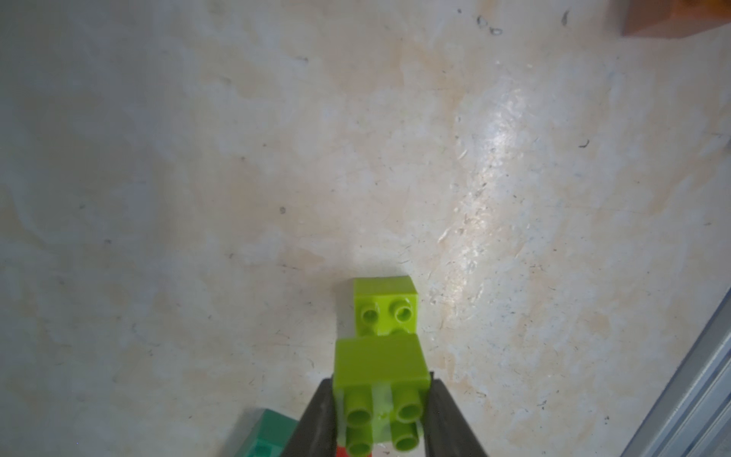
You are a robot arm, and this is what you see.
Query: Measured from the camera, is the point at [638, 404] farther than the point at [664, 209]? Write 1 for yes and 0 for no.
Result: 1
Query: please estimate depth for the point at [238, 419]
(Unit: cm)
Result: 16 cm.
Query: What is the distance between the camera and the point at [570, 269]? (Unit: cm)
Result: 15 cm.
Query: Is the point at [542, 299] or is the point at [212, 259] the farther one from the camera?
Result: The point at [542, 299].
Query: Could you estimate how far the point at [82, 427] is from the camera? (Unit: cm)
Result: 15 cm.
